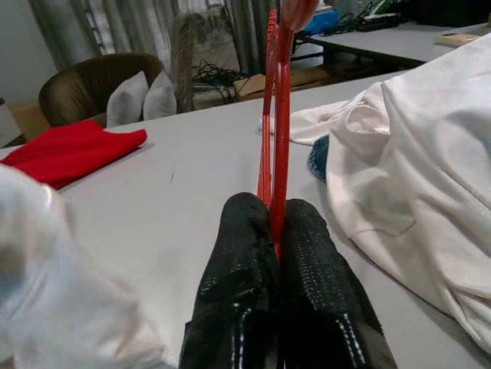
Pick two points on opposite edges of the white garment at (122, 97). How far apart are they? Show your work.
Actual size ~ 12.0 cm
Edge pixels: (111, 94), (142, 104)
Size in the image = sqrt((142 - 111)**2 + (104 - 94)**2) = 33 px
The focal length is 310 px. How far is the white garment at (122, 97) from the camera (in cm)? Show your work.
Distance = focal length * actual size / size in the image = 310 * 12.0 / 33 = 112.7 cm
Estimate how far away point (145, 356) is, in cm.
17.4
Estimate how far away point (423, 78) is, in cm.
21.5
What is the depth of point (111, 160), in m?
0.470
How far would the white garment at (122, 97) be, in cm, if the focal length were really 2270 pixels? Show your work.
Distance = focal length * actual size / size in the image = 2270 * 12.0 / 33 = 825.5 cm
